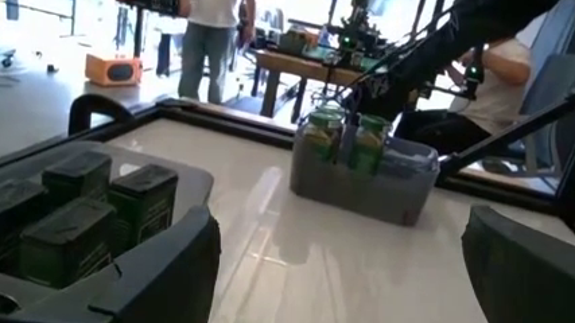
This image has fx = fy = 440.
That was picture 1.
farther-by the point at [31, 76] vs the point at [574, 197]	2.90 m.
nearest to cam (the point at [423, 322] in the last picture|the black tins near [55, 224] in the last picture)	The black tins near [55, 224] in the last picture.
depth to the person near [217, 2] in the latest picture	2.55 m.
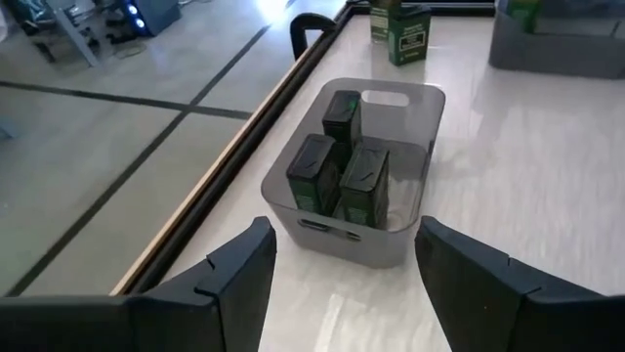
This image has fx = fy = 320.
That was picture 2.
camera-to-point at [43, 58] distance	3.24 m.
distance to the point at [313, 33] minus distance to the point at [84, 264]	-0.74 m.
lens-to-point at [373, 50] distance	0.58 m.
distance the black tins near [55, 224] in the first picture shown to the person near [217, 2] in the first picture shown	2.50 m.
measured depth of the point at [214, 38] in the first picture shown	2.65 m.
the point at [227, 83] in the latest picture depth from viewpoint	2.30 m.
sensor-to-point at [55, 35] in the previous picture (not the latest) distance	3.73 m.
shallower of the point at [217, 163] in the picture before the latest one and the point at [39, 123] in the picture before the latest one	The point at [217, 163] in the picture before the latest one.
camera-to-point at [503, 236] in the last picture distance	0.31 m.
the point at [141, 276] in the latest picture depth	0.33 m.
